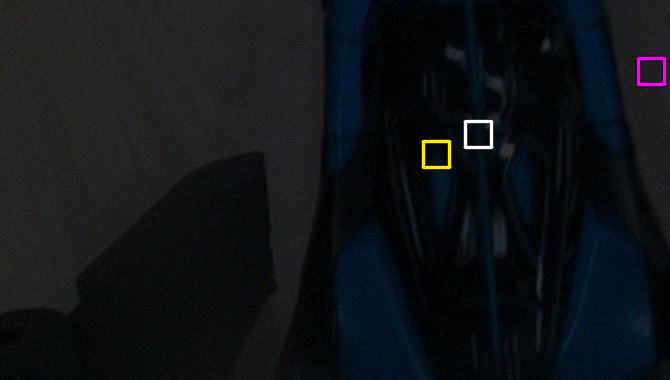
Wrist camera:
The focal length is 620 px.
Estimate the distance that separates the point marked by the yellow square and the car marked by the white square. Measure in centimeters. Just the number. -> 0.9
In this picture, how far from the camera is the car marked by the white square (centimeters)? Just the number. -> 10.9
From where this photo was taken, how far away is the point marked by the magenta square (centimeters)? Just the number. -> 14.4
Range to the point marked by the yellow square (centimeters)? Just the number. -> 11.1
